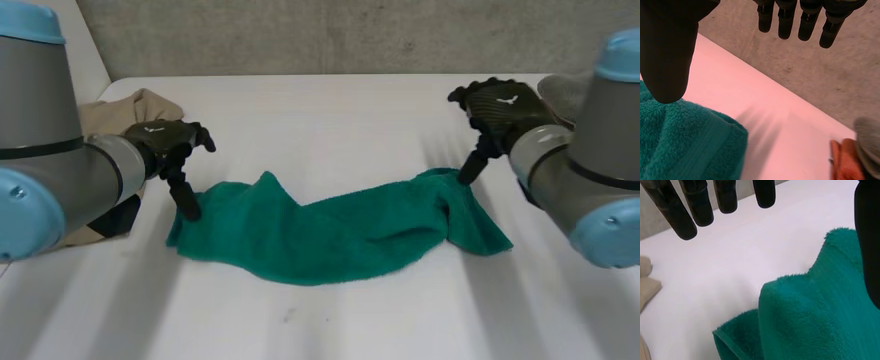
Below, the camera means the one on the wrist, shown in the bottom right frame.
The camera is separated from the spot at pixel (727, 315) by 296 mm.
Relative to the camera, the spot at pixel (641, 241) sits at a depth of 607 mm.
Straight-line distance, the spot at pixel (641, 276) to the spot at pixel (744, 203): 342 mm.
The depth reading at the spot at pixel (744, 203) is 634 mm.
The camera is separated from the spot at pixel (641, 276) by 398 mm.
